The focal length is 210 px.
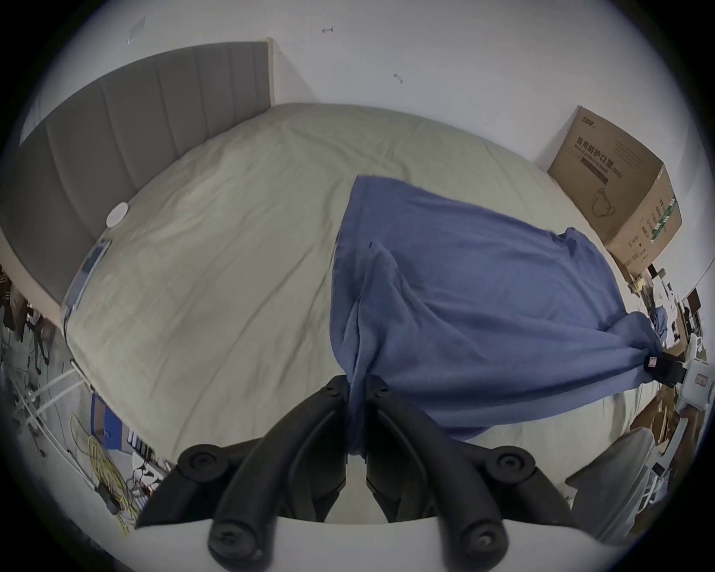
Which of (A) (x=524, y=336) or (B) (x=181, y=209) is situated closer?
(A) (x=524, y=336)

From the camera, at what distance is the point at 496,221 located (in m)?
0.286

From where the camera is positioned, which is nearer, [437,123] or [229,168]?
[229,168]

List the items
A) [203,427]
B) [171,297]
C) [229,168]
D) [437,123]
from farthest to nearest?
1. [437,123]
2. [229,168]
3. [171,297]
4. [203,427]

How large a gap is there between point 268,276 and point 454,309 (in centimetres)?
18.5

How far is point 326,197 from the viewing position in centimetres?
27.2

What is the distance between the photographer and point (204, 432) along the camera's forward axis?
0.111 meters

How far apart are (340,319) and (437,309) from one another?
9.1 cm

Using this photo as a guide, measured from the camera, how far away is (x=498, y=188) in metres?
0.379

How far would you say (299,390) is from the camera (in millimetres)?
145

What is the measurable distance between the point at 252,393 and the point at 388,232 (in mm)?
213

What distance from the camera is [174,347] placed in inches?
5.66

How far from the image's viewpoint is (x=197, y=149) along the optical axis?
0.395 m

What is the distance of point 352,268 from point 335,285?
0.025 meters

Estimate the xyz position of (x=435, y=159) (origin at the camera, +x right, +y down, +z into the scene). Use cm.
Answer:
(17.6, -28.8, 40.4)

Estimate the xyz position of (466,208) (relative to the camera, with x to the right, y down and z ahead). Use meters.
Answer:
(0.169, -0.123, 0.289)

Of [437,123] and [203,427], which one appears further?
[437,123]

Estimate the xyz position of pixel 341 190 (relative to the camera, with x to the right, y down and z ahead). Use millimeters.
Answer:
(-24, -140, 285)

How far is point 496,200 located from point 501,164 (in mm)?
343

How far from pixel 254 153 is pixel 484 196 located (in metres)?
0.473

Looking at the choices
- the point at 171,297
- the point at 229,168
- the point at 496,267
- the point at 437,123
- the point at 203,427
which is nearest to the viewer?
the point at 203,427

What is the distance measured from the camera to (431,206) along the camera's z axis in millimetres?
278

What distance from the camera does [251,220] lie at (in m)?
0.239
